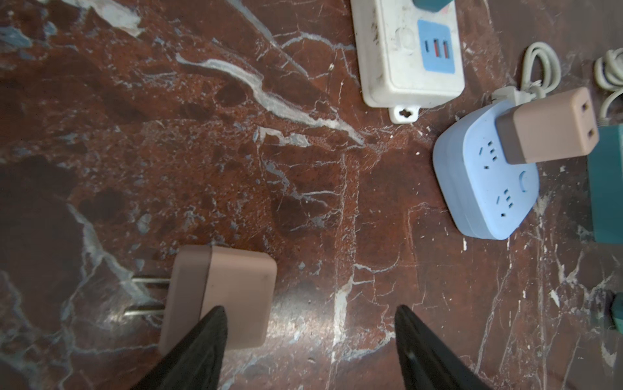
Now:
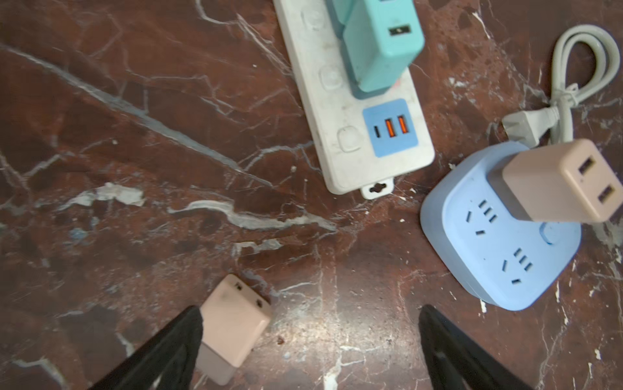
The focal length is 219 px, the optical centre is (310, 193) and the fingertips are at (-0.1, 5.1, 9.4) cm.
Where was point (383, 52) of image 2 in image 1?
out of view
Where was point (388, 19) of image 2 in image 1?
out of view
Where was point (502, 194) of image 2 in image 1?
[504, 138]
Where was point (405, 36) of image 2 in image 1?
out of view
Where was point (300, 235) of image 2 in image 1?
[329, 140]
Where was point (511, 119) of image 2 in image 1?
[500, 93]
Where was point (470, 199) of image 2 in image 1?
[483, 136]
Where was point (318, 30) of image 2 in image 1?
out of view
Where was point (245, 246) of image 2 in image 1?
[270, 134]
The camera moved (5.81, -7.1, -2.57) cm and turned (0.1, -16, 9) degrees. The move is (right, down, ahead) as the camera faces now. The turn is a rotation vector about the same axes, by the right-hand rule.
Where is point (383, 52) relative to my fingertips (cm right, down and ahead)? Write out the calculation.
Same point in image 1: out of view, so can't triangulate
Estimated depth ≈ 11.0 cm
Right of the camera ≈ 3.7 cm
Down from the camera ≈ -6.7 cm
Offset = (right, down, depth) − fingertips = (3.7, -6.7, 11.0) − (-0.1, 5.1, 9.4) = (3.8, -11.8, 1.6) cm
Would the fingertips close on that exact spot? no
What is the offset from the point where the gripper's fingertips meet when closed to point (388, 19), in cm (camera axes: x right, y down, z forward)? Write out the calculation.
Same point in image 1: out of view, so can't triangulate
Estimated depth ≈ 11.0 cm
Right of the camera ≈ 3.9 cm
Down from the camera ≈ -8.2 cm
Offset = (right, down, depth) − fingertips = (3.9, -8.2, 11.0) − (-0.1, 5.1, 9.4) = (4.0, -13.3, 1.6) cm
Would the fingertips close on that exact spot? no
